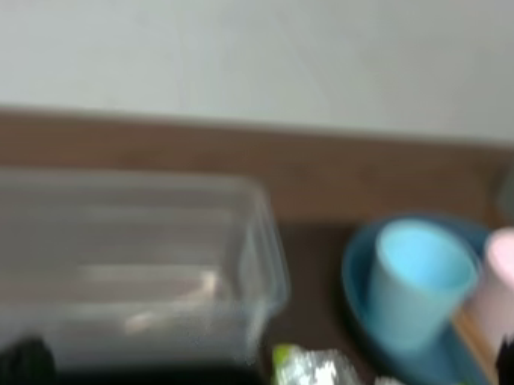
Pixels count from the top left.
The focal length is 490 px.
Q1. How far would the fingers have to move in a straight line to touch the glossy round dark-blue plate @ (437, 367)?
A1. The gap is 34.8 cm.

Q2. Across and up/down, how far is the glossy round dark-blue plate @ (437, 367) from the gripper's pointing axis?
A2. It's 13.2 cm right and 23.4 cm down in the gripper's frame.

